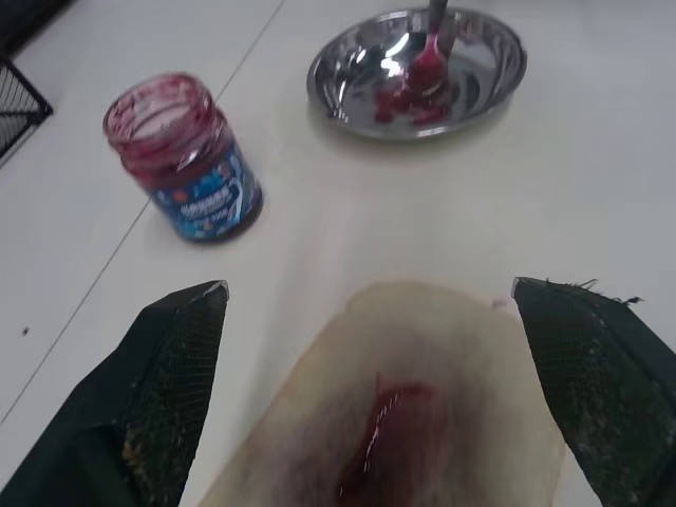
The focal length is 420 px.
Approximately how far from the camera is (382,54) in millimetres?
306

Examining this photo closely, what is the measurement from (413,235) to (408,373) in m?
0.08

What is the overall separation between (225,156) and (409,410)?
151 mm

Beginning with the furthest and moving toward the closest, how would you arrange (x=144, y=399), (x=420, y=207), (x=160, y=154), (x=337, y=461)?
(x=420, y=207) > (x=160, y=154) > (x=337, y=461) > (x=144, y=399)

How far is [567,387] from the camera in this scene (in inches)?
3.15

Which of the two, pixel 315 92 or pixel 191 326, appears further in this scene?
pixel 315 92

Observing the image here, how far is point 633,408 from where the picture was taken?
0.06 meters

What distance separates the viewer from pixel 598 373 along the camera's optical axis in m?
0.07

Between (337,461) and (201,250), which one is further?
(201,250)

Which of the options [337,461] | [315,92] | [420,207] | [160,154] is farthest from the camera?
[315,92]

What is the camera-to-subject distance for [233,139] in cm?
22.5

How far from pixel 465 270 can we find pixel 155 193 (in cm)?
16.1

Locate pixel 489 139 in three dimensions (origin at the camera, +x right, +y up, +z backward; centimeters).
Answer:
(9.1, 7.1, -25.1)

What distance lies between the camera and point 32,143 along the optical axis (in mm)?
352

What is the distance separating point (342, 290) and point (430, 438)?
83mm

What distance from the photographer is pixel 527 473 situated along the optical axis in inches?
5.68

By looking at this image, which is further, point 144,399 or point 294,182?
point 294,182

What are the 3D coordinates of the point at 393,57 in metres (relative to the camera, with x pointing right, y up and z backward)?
(0.041, 0.147, -0.306)

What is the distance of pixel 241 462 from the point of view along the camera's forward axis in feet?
0.54

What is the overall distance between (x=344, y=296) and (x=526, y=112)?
16.5 centimetres

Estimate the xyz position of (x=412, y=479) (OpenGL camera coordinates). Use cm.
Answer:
(2.7, -7.8, -14.9)

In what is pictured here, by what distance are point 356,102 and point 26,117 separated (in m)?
0.30

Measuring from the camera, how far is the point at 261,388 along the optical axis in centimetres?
19.2
